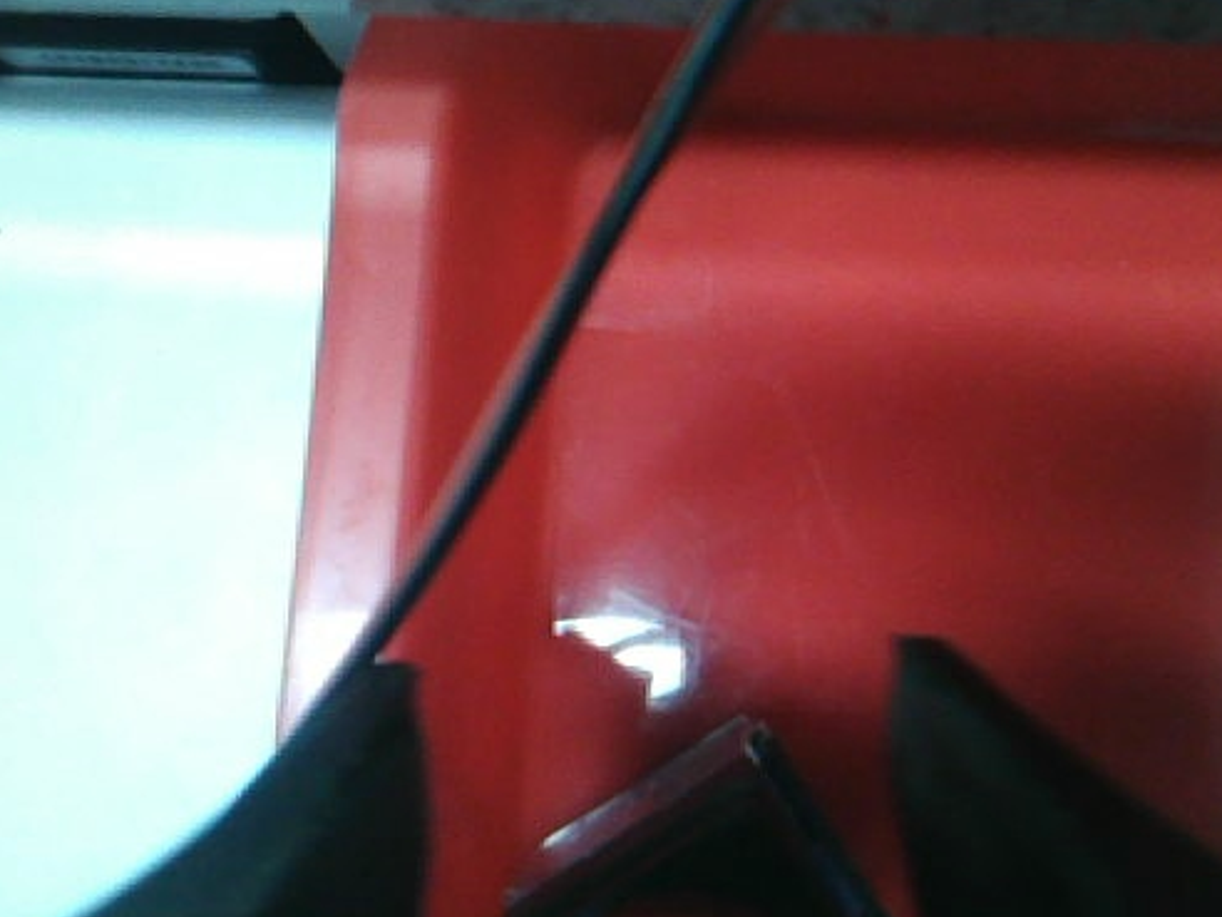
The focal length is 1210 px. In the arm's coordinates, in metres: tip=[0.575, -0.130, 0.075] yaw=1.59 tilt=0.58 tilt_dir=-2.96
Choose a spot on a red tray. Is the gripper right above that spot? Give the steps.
Red tray: at (1027, 351)
Where the gripper would land: (699, 725)
Offset right in the image ≈ 0.046 m
Offset up in the image ≈ 0.048 m
Image right, in the arm's axes = (cos(yaw), sin(yaw)) = (cos(1.59), sin(1.59)) = (-0.019, 1.000)
Image up, in the arm's axes = (-sin(yaw), cos(yaw)) = (-1.000, -0.019)
Move = offset right · image right + offset up · image up = 0.046 · (-0.019, 1.000) + 0.048 · (-1.000, -0.019) = (-0.049, 0.045) m
Goal = tip + move = (0.575, -0.130) + (-0.049, 0.045) = (0.526, -0.085) m
Distance to move = √((-0.049)² + 0.045²) = 0.067 m
Lined up (within 0.02 m)? 0.067 ≥ 0.02, so no
